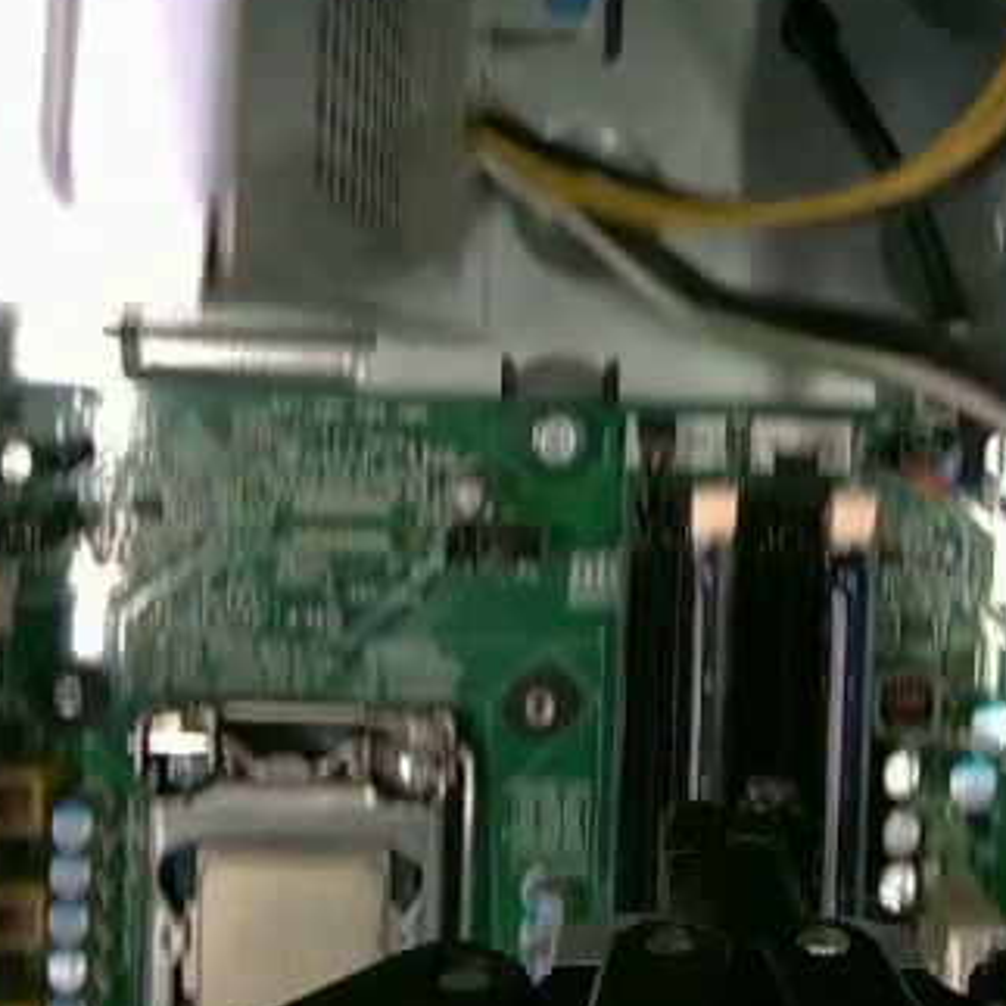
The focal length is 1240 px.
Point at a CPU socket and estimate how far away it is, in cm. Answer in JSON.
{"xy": [309, 826], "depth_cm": 19.3}
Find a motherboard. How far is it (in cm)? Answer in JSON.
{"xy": [135, 708], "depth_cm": 19.6}
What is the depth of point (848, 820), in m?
0.19
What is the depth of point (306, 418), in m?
0.20
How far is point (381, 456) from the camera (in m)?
0.20
